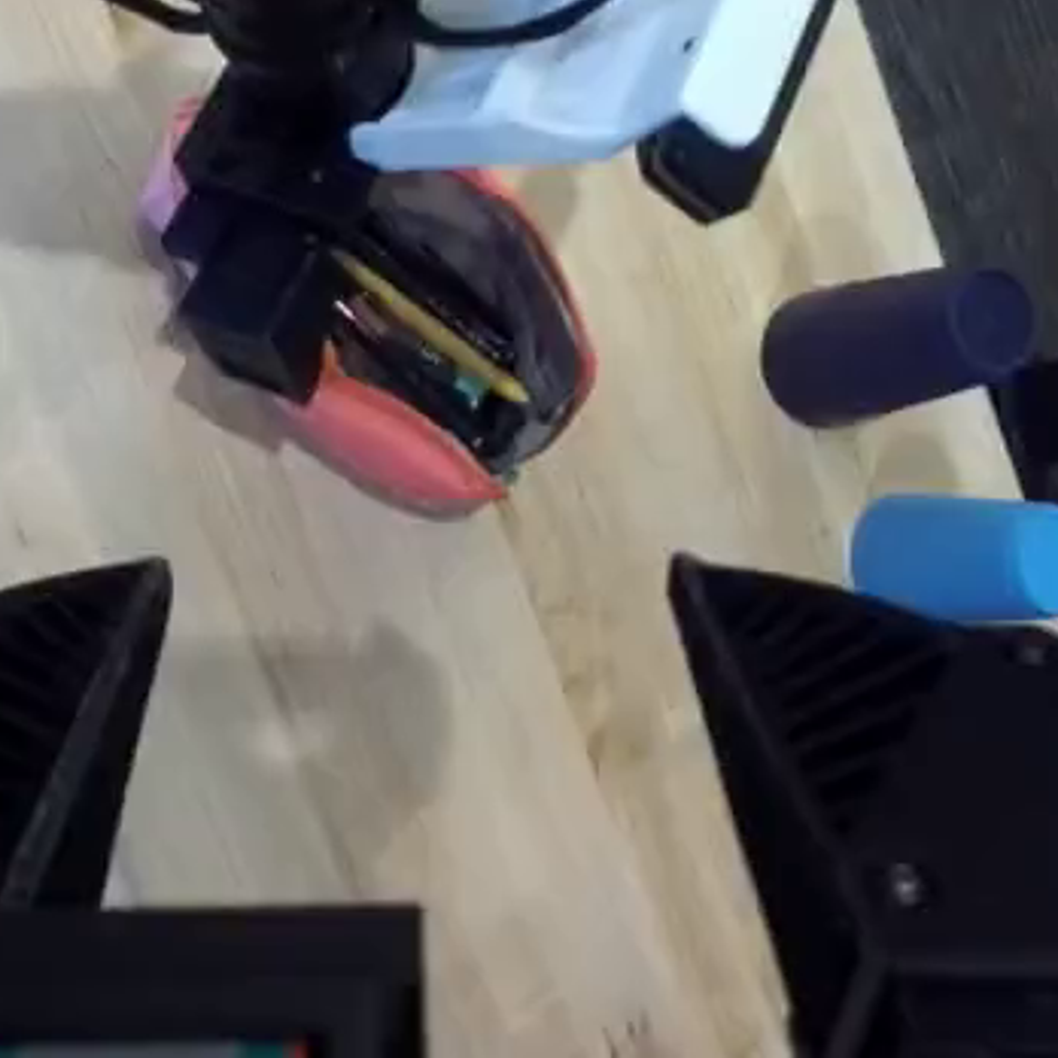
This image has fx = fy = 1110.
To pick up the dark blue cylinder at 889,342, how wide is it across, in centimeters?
6.1 centimeters

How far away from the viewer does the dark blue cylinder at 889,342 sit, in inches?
20.6 inches

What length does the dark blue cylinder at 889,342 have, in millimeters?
133 millimeters

